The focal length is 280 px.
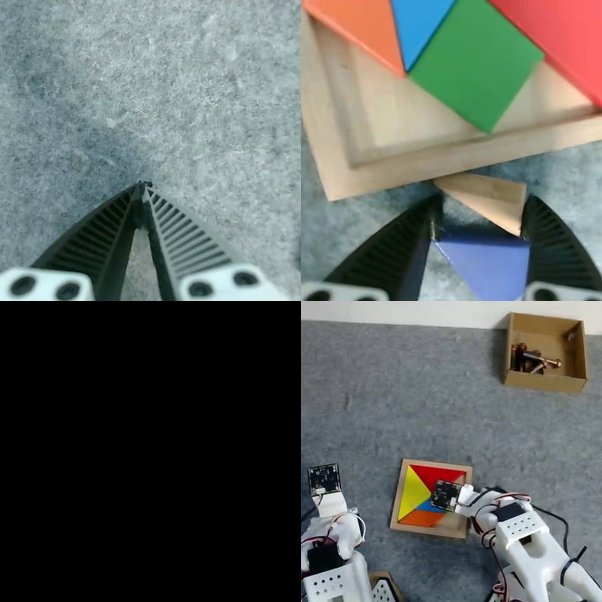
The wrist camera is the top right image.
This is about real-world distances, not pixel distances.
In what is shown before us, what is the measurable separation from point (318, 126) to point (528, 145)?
74mm

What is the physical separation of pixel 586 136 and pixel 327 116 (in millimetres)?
95

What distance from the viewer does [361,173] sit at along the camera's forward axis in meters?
0.099

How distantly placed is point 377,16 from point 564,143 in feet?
0.261

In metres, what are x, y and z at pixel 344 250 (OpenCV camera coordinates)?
(-0.043, 0.040, 0.114)

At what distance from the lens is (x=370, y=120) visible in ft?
0.331

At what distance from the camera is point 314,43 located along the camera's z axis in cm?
8.9

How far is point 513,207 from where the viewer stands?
11.1cm

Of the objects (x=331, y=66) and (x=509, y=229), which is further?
(x=509, y=229)

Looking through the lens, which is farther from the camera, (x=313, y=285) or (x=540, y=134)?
(x=540, y=134)

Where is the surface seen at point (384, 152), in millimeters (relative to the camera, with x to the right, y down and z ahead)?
(-24, 1, 102)

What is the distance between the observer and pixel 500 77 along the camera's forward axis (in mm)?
96

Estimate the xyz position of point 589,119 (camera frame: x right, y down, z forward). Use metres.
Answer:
(0.054, -0.012, 0.108)

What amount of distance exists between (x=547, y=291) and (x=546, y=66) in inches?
2.97

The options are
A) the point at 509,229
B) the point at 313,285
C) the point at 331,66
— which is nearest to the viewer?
the point at 313,285

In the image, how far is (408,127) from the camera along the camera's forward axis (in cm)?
10.3

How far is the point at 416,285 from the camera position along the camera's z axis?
0.306 ft

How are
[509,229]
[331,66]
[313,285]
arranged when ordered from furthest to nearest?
1. [509,229]
2. [331,66]
3. [313,285]

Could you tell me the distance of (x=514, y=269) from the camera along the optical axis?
0.121 m

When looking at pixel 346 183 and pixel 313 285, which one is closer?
pixel 313 285

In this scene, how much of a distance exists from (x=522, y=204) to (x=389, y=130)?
0.059 metres

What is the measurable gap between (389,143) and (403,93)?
0.061 feet

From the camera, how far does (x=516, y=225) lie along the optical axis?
113 millimetres
